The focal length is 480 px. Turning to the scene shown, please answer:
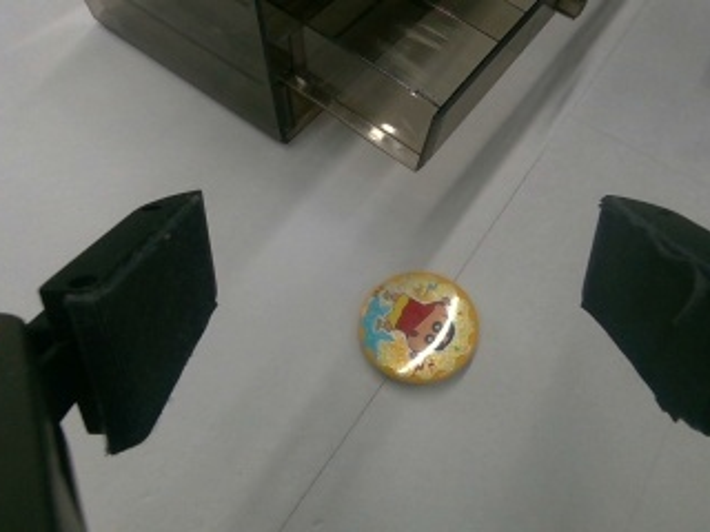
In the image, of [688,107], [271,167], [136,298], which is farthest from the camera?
[688,107]

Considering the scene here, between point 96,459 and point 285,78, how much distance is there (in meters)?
0.154

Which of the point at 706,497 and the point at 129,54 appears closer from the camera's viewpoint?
the point at 706,497

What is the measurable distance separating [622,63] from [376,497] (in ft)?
0.809

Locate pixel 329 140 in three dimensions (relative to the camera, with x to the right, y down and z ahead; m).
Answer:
(-0.012, -0.058, 0.223)

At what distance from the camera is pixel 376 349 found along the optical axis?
0.568 ft

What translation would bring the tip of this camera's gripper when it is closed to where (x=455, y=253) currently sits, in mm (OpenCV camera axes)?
(34, 0, 90)

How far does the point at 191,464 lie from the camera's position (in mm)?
161

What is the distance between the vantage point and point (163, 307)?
3.25 inches

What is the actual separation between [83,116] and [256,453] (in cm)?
17.8

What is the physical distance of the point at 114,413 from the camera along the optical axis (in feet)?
0.242

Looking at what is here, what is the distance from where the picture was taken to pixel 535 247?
0.654 feet

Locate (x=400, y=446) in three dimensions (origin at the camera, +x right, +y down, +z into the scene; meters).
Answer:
(0.016, 0.062, 0.164)

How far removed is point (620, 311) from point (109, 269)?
0.088 m

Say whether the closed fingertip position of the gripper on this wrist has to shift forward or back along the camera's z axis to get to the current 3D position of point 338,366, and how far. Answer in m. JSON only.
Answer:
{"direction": "forward", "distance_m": 0.069}

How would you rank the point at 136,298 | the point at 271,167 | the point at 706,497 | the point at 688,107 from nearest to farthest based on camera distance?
the point at 136,298, the point at 706,497, the point at 271,167, the point at 688,107

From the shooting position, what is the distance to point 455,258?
0.196 metres

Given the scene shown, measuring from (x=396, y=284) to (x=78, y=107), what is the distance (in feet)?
0.579

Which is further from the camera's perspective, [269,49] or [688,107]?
[688,107]

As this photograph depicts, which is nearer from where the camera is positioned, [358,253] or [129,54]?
[358,253]

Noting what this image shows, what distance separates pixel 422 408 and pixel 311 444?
40 mm

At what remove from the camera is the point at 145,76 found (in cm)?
24.3

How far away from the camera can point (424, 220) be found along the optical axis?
20.4cm

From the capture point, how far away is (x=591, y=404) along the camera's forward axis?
0.560 feet

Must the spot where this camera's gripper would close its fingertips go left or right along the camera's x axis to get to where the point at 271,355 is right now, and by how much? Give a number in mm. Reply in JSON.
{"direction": "left", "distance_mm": 38}

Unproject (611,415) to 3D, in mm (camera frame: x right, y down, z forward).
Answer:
(92, 54, 169)

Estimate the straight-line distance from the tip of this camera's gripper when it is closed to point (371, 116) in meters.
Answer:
0.082
